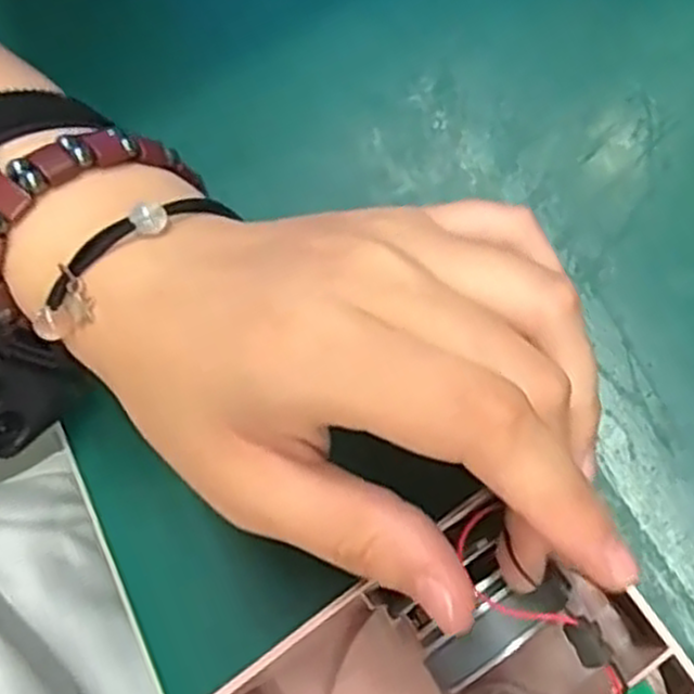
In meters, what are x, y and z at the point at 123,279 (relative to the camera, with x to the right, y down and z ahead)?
(-0.051, -0.017, 0.204)

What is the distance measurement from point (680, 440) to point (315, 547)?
0.12m

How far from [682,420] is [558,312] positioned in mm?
93

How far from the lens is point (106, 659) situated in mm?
375

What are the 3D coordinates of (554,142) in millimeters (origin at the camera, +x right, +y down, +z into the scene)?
(72, -71, 271)

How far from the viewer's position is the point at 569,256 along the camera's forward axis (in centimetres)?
25.5

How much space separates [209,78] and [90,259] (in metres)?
0.12

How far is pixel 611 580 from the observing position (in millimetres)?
150

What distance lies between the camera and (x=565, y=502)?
14.7 cm

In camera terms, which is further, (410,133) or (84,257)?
(410,133)

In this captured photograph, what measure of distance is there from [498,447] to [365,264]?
4.9cm

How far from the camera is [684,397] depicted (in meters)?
0.24

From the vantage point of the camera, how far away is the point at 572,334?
0.17 m

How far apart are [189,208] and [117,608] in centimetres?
24.0

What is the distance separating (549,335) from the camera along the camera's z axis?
16.9 centimetres

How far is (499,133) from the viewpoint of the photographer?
278mm

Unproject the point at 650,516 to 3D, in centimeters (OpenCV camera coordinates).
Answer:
(8.9, 4.9, 23.4)

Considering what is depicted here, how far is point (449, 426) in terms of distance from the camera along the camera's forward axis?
0.486ft

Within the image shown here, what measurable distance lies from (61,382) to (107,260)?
0.06 metres
